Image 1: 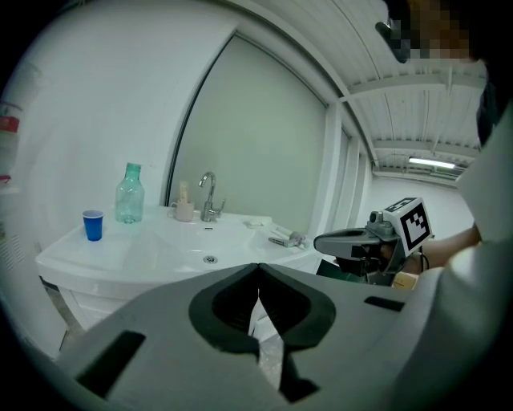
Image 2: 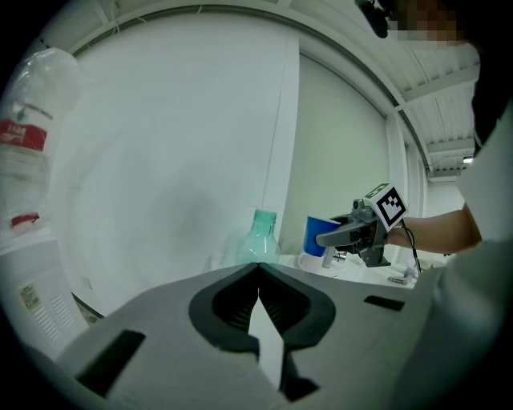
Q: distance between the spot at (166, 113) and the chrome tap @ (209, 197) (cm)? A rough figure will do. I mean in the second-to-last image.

52 centimetres

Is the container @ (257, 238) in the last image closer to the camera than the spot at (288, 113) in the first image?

yes

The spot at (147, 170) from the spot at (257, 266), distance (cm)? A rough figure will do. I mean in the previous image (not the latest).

70 centimetres

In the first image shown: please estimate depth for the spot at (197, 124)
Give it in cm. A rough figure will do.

67 centimetres

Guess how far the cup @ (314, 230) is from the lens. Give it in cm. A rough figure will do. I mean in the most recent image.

22 centimetres

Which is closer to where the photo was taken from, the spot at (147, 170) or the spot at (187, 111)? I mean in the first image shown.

the spot at (147, 170)

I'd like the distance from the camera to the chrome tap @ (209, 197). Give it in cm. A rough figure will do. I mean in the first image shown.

62 centimetres

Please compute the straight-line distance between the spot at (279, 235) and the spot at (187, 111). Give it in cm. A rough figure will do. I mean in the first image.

97 centimetres

